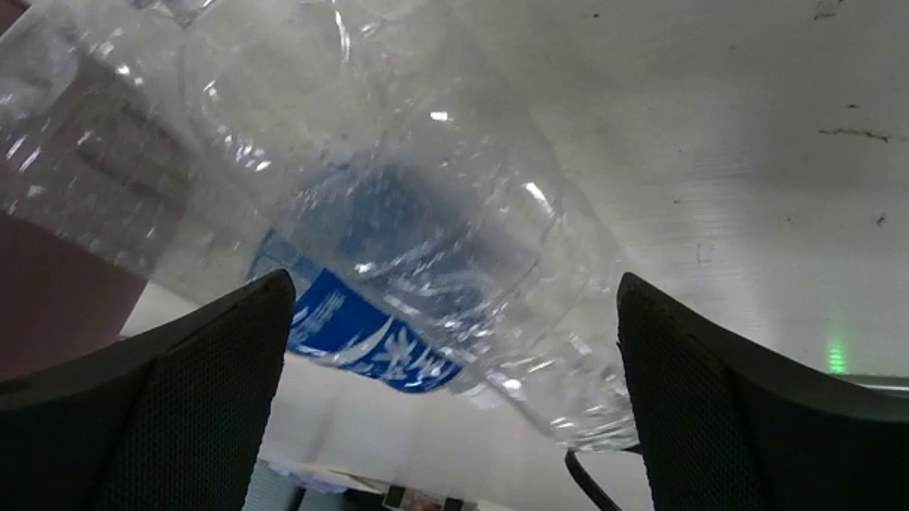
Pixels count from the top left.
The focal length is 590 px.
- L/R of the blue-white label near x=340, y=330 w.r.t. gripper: left
